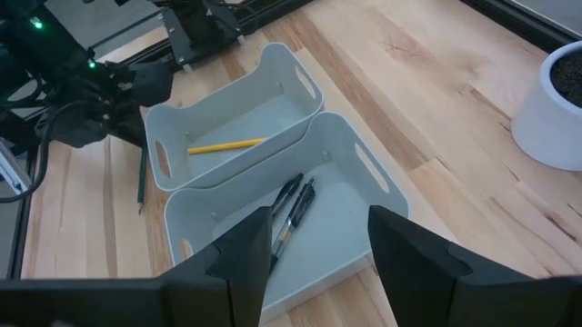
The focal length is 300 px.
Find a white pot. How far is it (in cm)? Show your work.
Location: (546, 123)
Opposite edges: (546, 59), (546, 163)
Size in pixels = 163 - 59 = 104 px
Physical size ≈ 9.8 cm
Depth = focal length × physical size / size in pixels = 300 × 9.8 / 104 = 28.3 cm
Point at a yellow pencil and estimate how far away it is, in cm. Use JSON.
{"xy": [196, 151], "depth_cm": 41.1}
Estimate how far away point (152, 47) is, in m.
0.579
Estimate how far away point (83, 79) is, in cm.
33.5
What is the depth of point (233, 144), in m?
0.400
